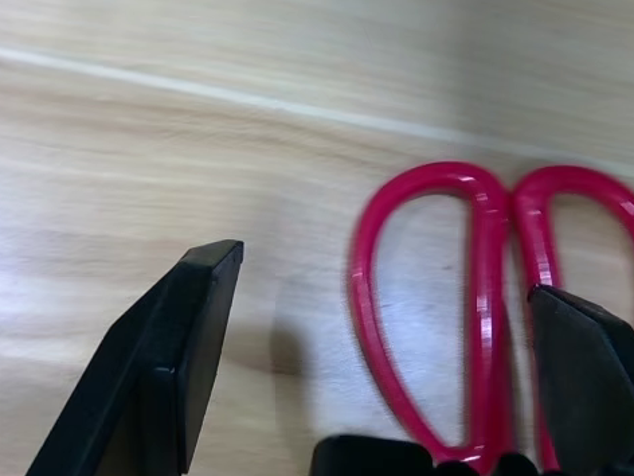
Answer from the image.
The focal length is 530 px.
Q: depth from camera for the spot at <190, 70>
Answer in centimetres. Tell me briefly.
A: About 16.1 cm.
Q: depth from camera for the spot at <343, 113>
Answer in centimetres. Tell me briefly.
A: About 15.5 cm.
Q: depth from camera for the spot at <623, 369>
Answer in centimetres. Tell me briefly.
A: About 8.2 cm.
Q: depth from camera for the spot at <182, 393>
Answer in centimetres. Tell me briefly.
A: About 8.0 cm.
Q: depth from camera for the spot at <443, 168>
Answer in centimetres. Tell me briefly.
A: About 14.3 cm.
Q: depth from camera for the spot at <239, 18>
Answer in centimetres. Tell me briefly.
A: About 16.5 cm.
Q: How far into the scene is the spot at <621, 296>, counting from the camera (centimetres)? Answer in a sentence.
A: It's 13.8 cm away.
Q: Measure how far the spot at <190, 70> and the spot at <621, 296> are from each other. Answer in centimetres. Answer in a sentence.
A: The distance is about 13.8 cm.
